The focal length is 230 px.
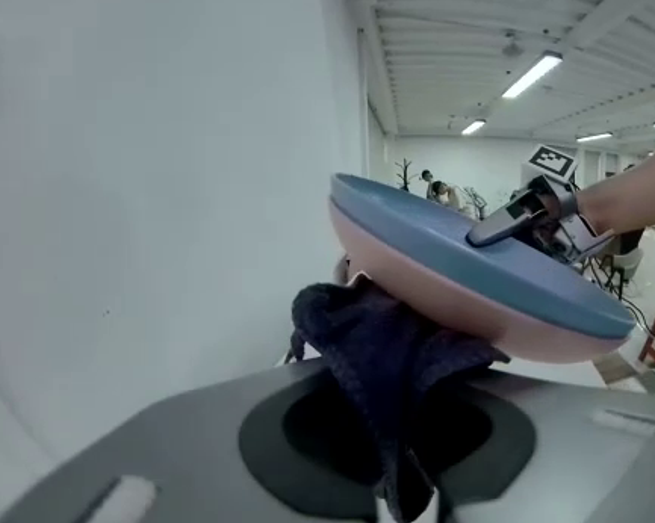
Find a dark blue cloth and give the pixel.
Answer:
(388, 365)

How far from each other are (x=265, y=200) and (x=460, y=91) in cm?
364.3

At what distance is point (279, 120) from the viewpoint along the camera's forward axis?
0.571 m

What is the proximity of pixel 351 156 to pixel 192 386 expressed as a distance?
1.384 m

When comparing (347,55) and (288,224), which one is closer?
(288,224)

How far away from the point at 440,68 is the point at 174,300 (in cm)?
329.1

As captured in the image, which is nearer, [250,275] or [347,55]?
[250,275]

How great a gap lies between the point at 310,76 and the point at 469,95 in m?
3.388

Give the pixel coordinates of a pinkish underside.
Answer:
(471,309)

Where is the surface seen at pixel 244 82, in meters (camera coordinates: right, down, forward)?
(-0.202, -0.385, 0.421)

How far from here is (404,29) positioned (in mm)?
1426

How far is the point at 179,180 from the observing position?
33.3 centimetres

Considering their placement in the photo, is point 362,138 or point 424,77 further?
point 424,77

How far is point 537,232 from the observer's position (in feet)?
0.687

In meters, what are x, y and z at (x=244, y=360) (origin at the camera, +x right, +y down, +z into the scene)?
(-0.185, 0.215, 0.489)

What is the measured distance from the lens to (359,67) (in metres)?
1.435

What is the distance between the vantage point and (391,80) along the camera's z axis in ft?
8.211

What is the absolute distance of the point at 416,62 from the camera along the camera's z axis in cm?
195.9

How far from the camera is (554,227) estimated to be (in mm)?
189
